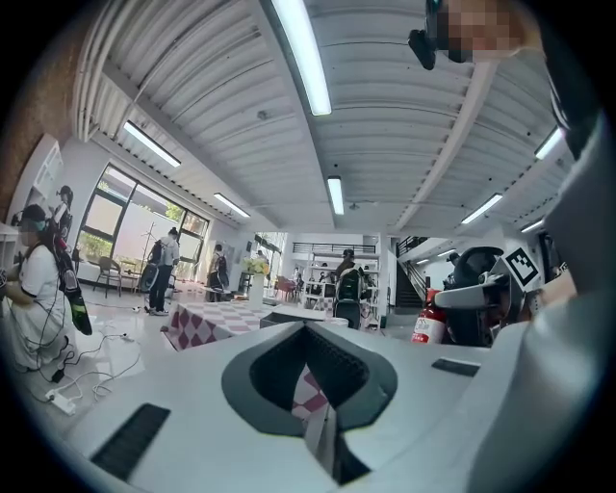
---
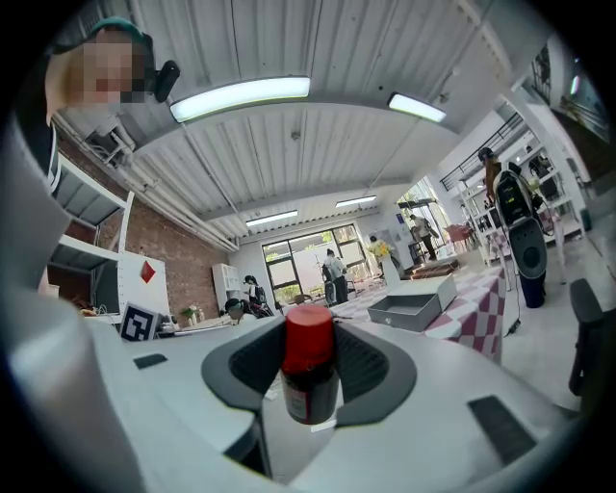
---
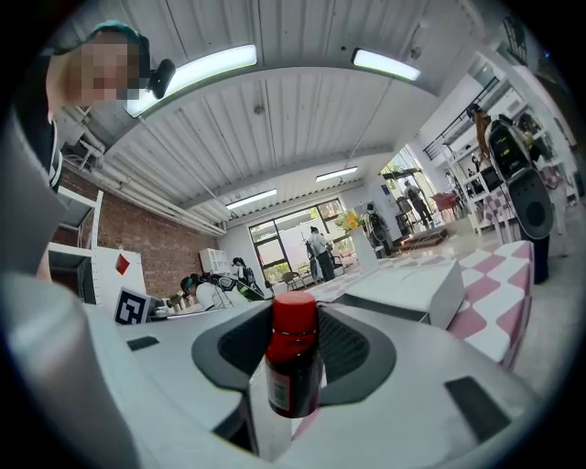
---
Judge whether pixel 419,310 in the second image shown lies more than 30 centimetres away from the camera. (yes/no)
yes
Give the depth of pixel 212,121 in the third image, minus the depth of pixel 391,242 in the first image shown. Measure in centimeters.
-514
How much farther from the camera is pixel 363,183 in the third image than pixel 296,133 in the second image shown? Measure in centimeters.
308
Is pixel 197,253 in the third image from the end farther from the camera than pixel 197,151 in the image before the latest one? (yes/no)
yes
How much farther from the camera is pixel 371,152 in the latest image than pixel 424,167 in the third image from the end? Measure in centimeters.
121
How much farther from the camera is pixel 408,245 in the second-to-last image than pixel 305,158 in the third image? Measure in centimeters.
196
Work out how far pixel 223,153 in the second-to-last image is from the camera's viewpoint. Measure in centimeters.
173
